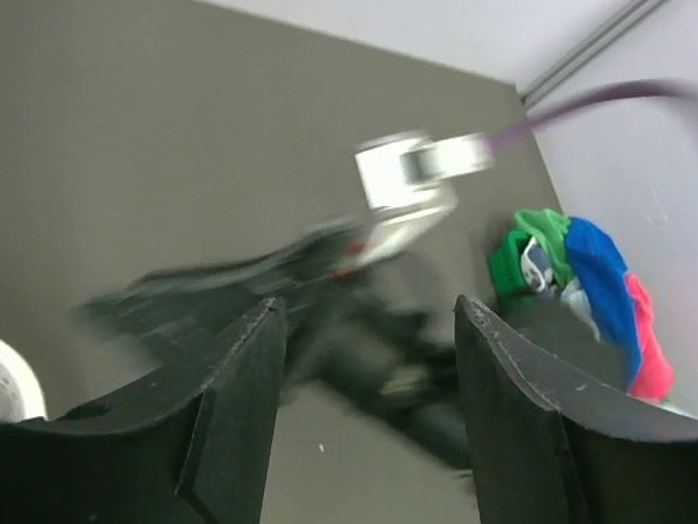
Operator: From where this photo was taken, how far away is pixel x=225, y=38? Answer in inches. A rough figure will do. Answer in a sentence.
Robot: The camera sees pixel x=225, y=38 at a depth of 28 inches.
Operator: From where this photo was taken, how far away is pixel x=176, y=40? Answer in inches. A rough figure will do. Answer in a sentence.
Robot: The camera sees pixel x=176, y=40 at a depth of 26 inches.
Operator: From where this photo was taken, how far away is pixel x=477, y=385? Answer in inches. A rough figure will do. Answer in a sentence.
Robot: The camera sees pixel x=477, y=385 at a depth of 5 inches.
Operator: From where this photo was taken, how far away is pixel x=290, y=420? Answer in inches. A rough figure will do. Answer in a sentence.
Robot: The camera sees pixel x=290, y=420 at a depth of 22 inches.
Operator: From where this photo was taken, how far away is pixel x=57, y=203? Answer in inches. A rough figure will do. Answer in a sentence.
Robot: The camera sees pixel x=57, y=203 at a depth of 20 inches.
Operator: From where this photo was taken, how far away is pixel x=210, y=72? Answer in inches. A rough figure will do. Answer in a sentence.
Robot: The camera sees pixel x=210, y=72 at a depth of 26 inches.
